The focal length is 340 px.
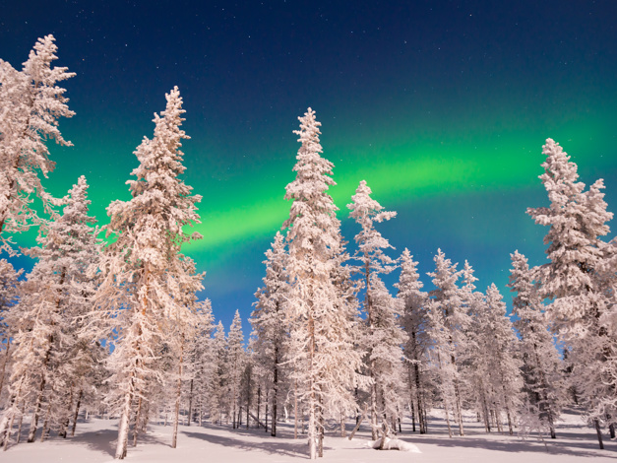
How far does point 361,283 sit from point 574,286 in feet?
42.1

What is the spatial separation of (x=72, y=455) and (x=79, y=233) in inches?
558

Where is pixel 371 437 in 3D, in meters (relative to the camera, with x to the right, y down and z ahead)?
(6.38, 20.66, 33.50)

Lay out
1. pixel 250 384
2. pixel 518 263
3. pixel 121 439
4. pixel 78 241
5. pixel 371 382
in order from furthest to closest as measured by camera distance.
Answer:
pixel 250 384, pixel 518 263, pixel 78 241, pixel 371 382, pixel 121 439

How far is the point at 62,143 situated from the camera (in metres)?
16.5

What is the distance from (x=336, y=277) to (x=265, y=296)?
1379 cm

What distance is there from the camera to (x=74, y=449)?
20.2 m

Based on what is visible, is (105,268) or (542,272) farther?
(542,272)

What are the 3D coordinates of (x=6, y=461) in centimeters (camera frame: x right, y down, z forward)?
(-1314, 1004, 1527)

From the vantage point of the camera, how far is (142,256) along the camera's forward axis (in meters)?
15.9

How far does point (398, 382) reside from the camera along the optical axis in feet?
85.5

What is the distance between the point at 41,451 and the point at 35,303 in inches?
318

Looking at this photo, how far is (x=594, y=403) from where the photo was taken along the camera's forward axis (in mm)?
17795

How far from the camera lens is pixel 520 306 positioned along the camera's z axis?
30.5 metres

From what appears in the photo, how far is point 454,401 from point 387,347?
12953 millimetres

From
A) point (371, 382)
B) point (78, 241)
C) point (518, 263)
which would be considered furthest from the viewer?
point (518, 263)

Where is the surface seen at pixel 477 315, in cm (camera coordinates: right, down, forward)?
(2070, 1027, 4023)

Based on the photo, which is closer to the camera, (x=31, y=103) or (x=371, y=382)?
(x=31, y=103)

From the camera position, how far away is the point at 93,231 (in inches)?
1007

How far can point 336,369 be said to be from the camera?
17.5m

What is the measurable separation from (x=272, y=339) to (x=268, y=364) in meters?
3.22

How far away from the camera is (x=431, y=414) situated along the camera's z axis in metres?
71.1

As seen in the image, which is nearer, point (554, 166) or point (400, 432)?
point (554, 166)
